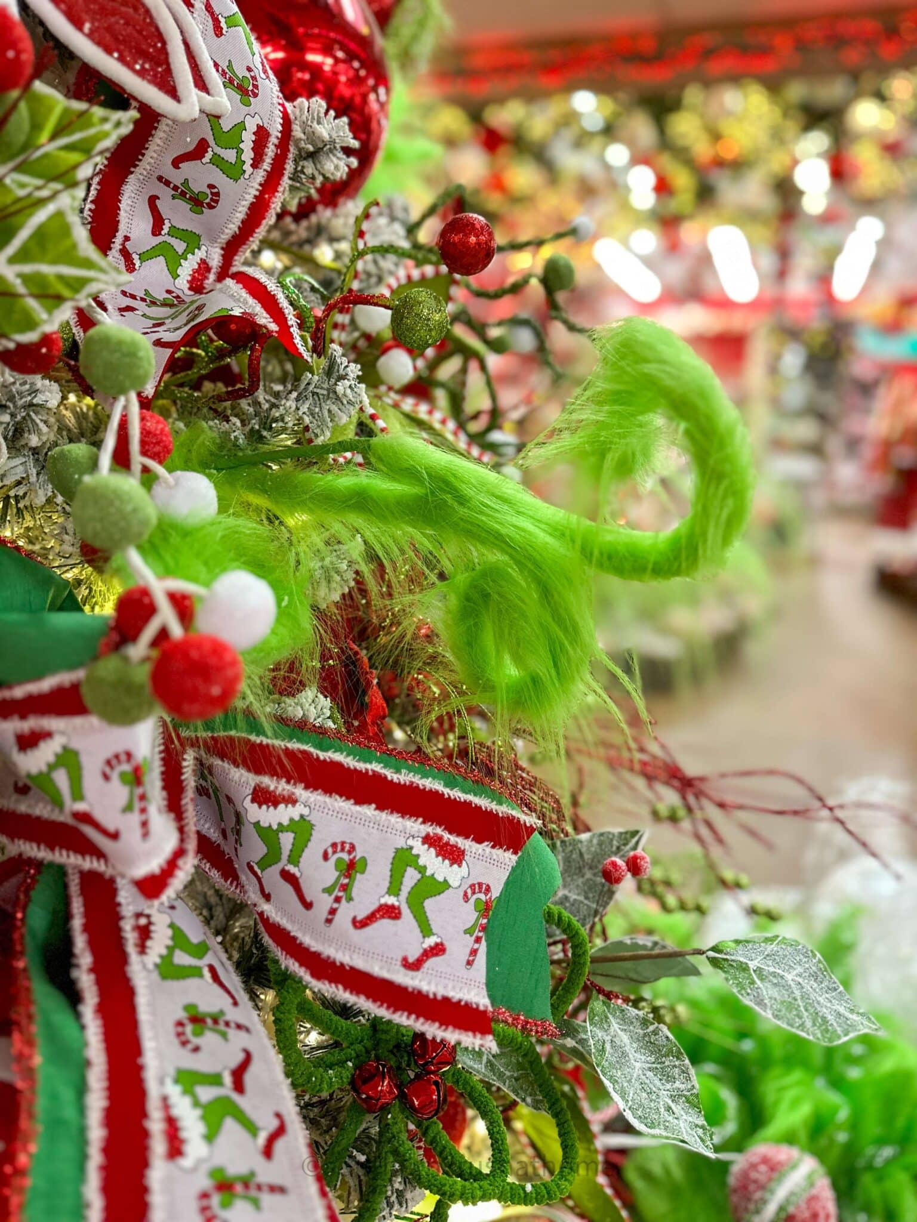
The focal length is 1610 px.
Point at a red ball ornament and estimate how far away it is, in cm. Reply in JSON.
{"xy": [196, 676], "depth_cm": 64.7}
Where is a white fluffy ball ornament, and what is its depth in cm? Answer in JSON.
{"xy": [237, 608], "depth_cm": 67.0}
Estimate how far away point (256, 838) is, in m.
0.805
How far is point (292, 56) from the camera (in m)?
0.974
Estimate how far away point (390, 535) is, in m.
0.814
